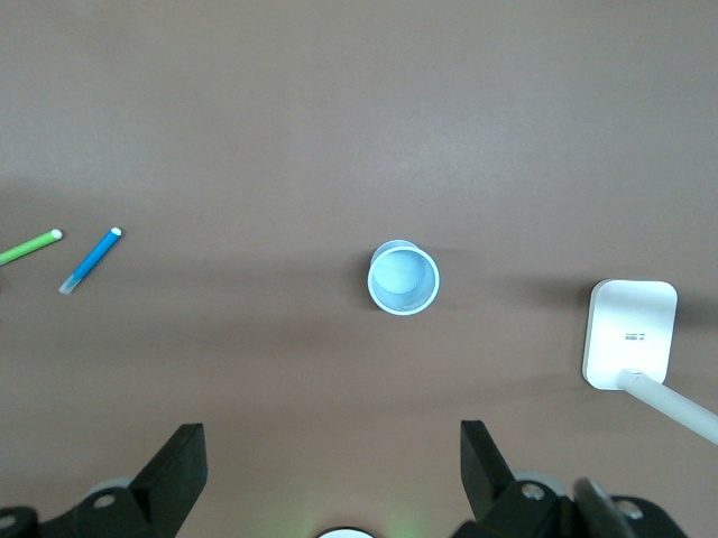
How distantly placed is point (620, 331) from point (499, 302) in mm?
180

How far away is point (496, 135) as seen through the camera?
611 millimetres

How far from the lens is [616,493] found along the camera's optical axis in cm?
69.4

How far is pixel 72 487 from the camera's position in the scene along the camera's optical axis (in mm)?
714

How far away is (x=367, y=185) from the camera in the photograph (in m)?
0.63

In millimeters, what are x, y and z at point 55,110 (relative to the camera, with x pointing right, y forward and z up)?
(-440, 618, 231)

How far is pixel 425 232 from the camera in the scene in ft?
2.08

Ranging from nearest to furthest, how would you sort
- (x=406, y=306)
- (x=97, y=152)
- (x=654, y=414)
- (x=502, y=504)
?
(x=502, y=504), (x=406, y=306), (x=97, y=152), (x=654, y=414)

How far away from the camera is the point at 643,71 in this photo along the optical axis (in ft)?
1.94

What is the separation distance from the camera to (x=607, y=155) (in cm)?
61.1

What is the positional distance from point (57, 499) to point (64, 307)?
13.10 inches

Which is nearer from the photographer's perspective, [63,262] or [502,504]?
[502,504]

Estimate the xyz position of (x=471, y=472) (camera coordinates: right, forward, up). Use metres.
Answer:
(0.034, 0.134, -0.063)

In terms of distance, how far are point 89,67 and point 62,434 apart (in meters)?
0.57

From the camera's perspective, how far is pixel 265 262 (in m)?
0.65

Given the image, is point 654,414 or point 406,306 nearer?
point 406,306

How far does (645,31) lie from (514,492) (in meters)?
0.70

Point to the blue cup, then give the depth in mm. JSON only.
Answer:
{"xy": [402, 277], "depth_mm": 638}

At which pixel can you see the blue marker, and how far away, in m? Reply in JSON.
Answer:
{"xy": [90, 260], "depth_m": 0.640}
